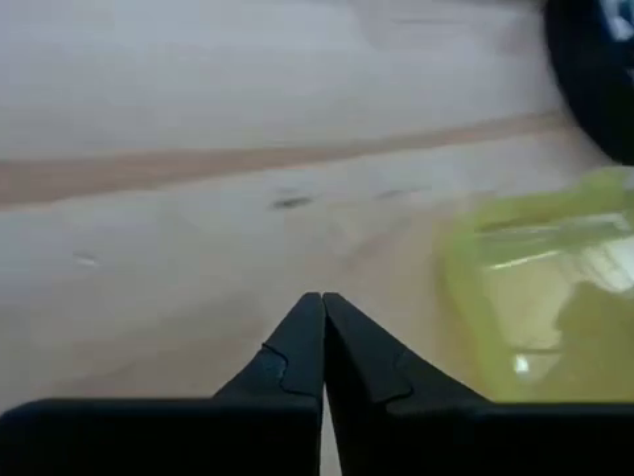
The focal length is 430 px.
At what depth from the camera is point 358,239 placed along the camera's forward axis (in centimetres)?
15.2

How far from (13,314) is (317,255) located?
0.086 m

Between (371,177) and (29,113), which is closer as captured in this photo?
(29,113)

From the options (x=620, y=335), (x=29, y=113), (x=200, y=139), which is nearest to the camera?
(x=29, y=113)

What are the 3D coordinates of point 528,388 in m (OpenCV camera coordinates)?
(0.084, 0.060, 0.175)

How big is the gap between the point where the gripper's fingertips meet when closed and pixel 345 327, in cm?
2.6

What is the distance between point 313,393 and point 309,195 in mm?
93

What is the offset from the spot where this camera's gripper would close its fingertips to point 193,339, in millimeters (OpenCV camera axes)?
(-36, 8, 5)

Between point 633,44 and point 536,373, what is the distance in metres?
0.189

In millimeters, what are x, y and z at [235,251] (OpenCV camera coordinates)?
(-25, 4, 127)

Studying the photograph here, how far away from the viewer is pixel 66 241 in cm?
10.4

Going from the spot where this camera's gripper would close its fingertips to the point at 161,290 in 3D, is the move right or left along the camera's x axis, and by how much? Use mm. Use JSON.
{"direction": "left", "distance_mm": 45}

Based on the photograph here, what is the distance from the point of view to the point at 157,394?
0.107 metres

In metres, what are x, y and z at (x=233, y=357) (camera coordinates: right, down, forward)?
(-0.024, 0.034, 0.119)

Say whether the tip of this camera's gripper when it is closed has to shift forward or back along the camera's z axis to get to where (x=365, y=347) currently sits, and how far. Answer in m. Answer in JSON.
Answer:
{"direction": "back", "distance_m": 0.034}

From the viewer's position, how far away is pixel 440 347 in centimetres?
15.9

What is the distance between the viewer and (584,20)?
0.242 meters

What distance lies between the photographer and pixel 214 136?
0.133 m

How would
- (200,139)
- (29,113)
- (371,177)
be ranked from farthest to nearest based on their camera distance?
(371,177) > (200,139) > (29,113)

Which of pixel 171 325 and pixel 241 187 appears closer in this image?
pixel 171 325

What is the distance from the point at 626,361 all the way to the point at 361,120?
0.578 feet

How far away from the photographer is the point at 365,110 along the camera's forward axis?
0.170 m

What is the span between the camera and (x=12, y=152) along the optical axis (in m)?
0.102

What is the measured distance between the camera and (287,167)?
0.474 feet

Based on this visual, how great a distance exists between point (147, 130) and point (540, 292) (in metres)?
0.176

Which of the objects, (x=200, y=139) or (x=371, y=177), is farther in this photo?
(x=371, y=177)
